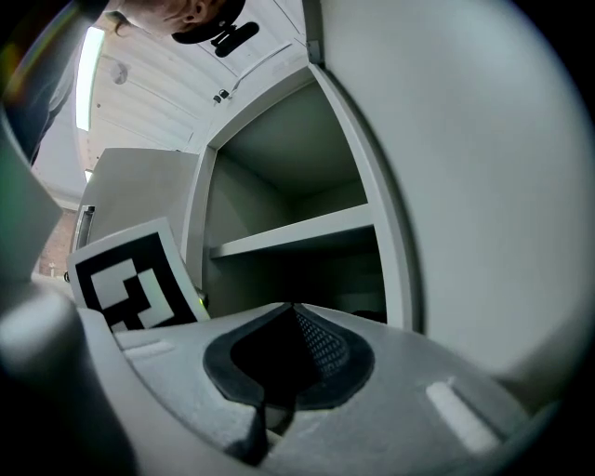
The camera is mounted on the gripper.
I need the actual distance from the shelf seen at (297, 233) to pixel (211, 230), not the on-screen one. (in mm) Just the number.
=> 193
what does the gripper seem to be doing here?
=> it looks like it's being held up to an open cabinet, maybe to reach inside.
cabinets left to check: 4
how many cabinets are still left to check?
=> there are 4 cabinets left to check.
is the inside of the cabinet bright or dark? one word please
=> dark
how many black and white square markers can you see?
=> there's one black and white marker.
